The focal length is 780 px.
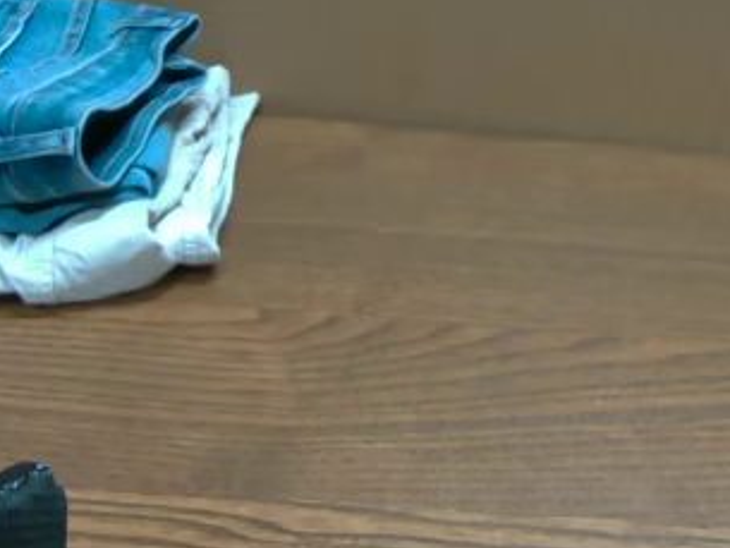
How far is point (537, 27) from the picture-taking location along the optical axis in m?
0.561

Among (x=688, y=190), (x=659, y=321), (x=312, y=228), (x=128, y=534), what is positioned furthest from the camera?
(x=688, y=190)

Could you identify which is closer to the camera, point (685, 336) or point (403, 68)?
point (685, 336)

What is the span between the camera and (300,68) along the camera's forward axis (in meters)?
0.607

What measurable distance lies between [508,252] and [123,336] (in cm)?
21.9

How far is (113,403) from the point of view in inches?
13.81

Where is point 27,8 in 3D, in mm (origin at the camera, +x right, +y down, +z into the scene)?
(-217, -172, 514)

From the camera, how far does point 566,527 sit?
0.298 metres

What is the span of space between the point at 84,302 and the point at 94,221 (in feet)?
0.145

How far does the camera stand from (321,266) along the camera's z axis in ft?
1.457

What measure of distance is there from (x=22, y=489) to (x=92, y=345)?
303mm

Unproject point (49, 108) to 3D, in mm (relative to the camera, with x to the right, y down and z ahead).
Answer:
(-150, -80, 384)

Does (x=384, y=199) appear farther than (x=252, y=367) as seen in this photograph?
Yes

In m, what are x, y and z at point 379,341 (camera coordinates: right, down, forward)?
(0.008, 0.033, 0.389)

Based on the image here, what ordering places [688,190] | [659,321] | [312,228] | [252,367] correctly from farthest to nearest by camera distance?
[688,190], [312,228], [659,321], [252,367]

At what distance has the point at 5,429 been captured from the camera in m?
0.336

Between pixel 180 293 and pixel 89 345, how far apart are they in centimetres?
5.5

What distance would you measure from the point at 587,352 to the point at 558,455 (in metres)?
0.075

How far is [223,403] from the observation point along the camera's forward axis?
13.84 inches

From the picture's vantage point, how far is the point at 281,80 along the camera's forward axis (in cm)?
61.5

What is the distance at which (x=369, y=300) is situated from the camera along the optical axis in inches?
16.48

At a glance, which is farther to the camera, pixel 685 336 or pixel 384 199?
pixel 384 199

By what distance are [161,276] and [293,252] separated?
74 mm
